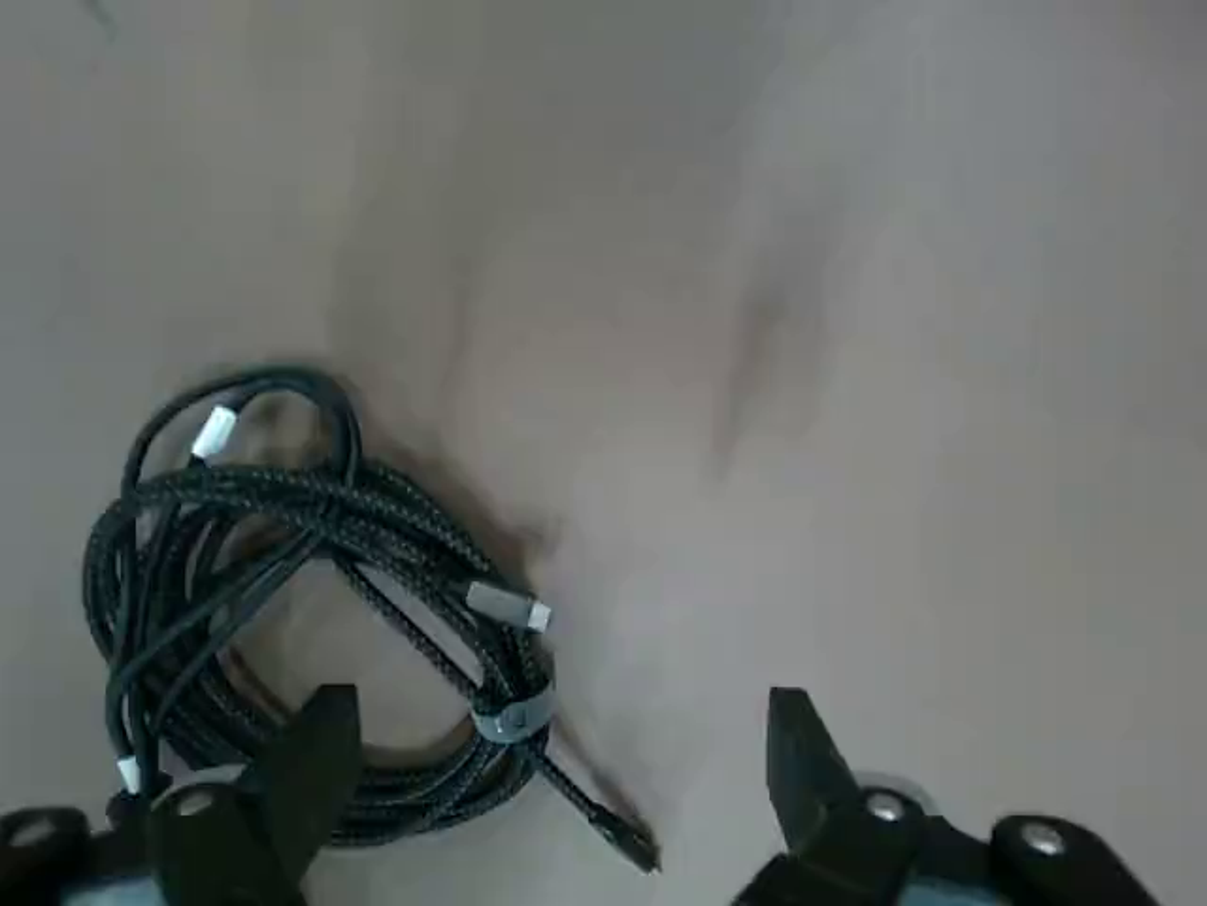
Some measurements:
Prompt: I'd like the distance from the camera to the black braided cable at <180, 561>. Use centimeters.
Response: 23 centimetres

